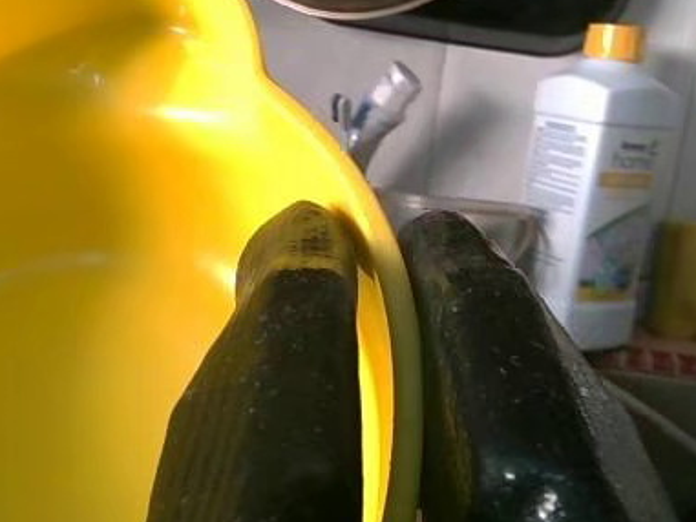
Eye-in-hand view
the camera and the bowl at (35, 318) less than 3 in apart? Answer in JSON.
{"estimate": false}
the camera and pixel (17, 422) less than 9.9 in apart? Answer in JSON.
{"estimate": true}
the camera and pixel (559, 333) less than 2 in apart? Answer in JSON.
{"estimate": false}
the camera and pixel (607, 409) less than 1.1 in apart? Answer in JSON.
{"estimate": false}
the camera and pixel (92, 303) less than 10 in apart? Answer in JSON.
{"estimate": true}
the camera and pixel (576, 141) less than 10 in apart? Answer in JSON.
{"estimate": false}
